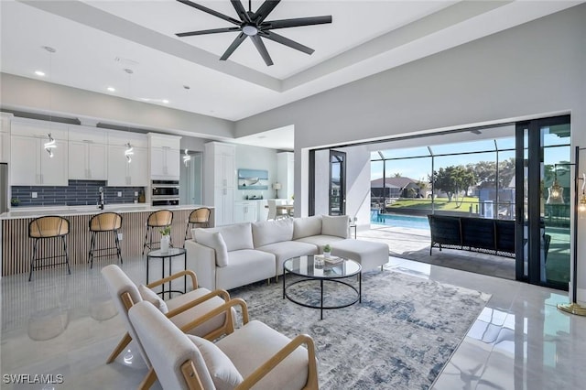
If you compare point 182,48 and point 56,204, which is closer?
point 182,48

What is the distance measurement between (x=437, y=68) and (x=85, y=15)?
16.5 feet

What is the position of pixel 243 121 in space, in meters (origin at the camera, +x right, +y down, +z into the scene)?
(-1.52, -2.25, 8.22)

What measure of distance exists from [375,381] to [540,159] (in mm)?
3667

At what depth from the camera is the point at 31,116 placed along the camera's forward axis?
5.78m

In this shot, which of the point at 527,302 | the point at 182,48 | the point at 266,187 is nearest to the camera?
the point at 527,302

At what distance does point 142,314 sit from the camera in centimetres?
116

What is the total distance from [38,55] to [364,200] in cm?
832

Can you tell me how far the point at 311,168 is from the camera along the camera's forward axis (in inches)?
263

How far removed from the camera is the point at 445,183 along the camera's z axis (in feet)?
30.3

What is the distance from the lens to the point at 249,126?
7941 millimetres

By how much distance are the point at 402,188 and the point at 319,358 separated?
9131mm

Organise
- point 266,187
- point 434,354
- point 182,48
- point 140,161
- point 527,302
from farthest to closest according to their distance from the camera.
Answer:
point 266,187 → point 140,161 → point 182,48 → point 527,302 → point 434,354

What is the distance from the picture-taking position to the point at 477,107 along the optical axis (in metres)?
3.92

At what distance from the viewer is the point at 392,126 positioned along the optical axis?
485cm

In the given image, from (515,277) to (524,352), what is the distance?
217 centimetres

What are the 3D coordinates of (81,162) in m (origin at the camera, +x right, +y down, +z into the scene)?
(-4.81, -0.74, 6.15)

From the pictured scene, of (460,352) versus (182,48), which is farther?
(182,48)

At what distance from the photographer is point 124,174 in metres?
6.77

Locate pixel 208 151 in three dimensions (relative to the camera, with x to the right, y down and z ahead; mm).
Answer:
(-2715, -1394, 8641)

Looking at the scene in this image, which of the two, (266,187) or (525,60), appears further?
(266,187)

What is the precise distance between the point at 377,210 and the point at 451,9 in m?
7.96

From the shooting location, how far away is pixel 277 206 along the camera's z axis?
8.88m
